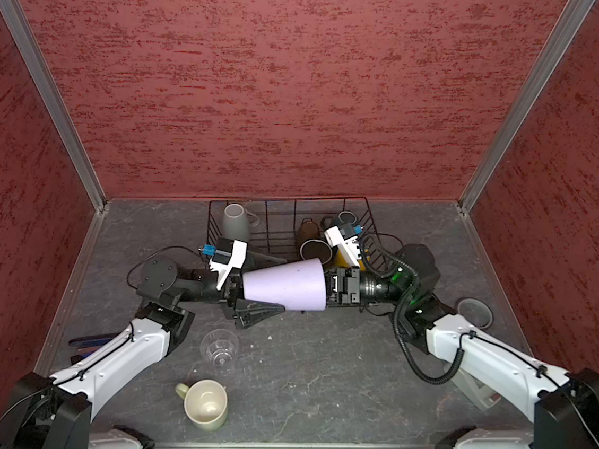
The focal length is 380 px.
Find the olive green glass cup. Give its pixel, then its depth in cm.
(308, 228), 104.0 cm
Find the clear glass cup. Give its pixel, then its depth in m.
(221, 344), 0.880 m
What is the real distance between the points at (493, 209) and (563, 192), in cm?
27.2
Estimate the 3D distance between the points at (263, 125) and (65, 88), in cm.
51.4
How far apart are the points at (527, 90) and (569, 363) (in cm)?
65.9
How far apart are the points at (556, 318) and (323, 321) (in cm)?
53.7
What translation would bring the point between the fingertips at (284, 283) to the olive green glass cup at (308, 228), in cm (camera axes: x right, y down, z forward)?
8.4, -10.2, 39.6
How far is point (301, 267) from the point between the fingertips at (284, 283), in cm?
4.4
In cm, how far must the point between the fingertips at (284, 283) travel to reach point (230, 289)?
9.1
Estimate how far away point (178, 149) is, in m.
1.120
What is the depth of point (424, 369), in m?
0.897
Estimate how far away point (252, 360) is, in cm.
90.6
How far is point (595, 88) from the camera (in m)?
0.799
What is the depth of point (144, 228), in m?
1.168
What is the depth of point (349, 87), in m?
0.967
